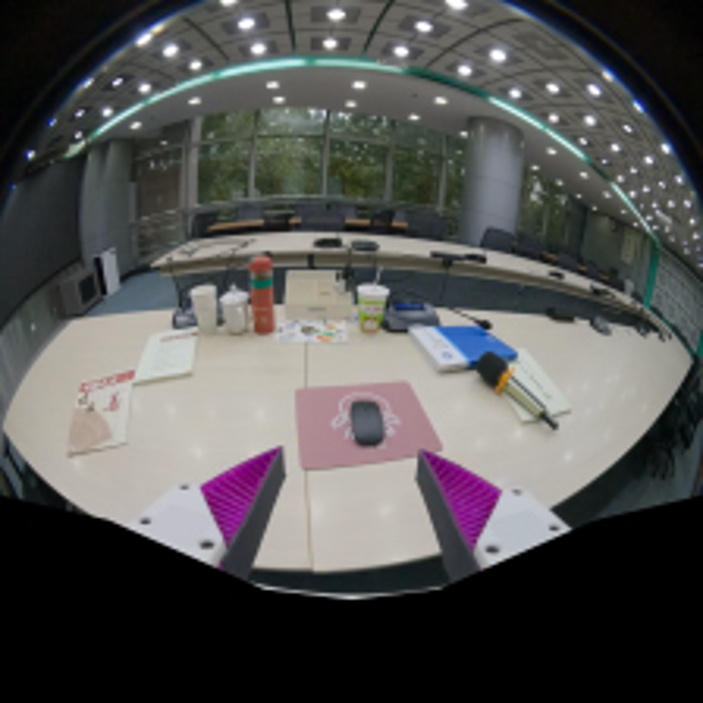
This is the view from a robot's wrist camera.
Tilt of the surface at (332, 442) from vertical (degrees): 89
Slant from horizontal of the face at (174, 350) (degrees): 0
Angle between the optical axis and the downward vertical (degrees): 58
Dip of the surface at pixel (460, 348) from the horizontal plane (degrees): 2
